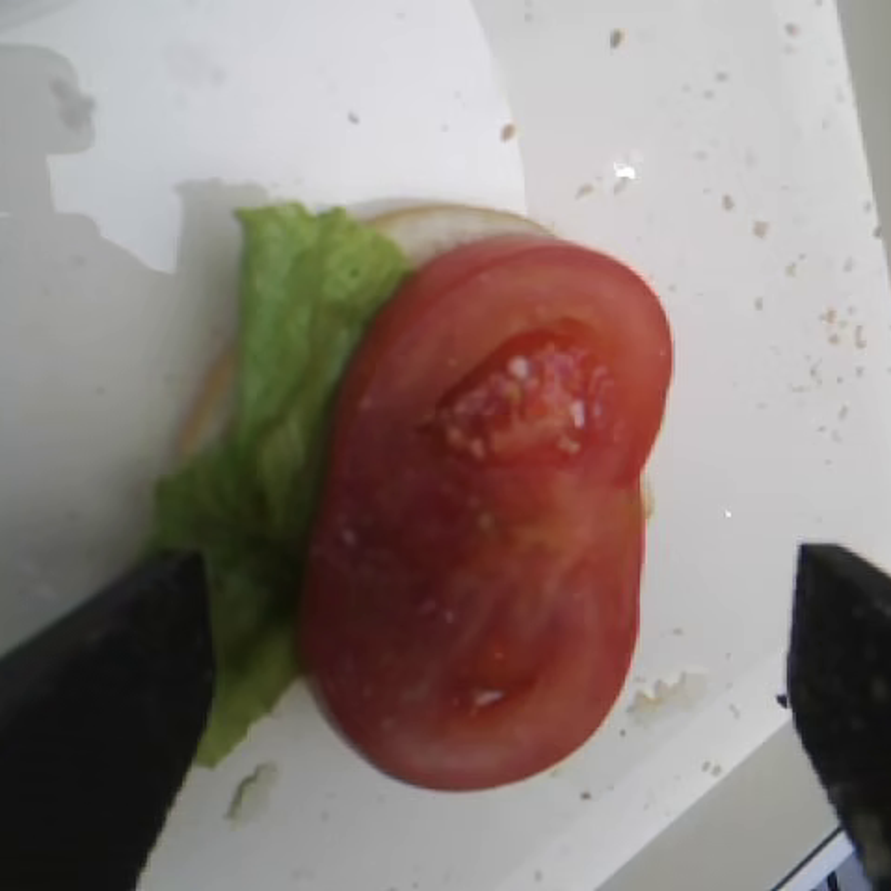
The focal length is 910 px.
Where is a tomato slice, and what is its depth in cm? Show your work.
Pixel: (471, 601)
Edge pixels: (447, 787), (519, 236)
Size in pixels = √((519 - 447)² + (787 - 236)²) = 556 px
Real size ≈ 8.9 cm
Depth = focal length × real size / size in pixels = 910 × 8.9 / 556 = 14.6 cm
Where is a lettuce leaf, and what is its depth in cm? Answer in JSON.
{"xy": [319, 272], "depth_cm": 12.3}
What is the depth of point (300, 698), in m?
0.17
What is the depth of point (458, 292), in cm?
13.3
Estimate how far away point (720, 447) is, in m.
0.20
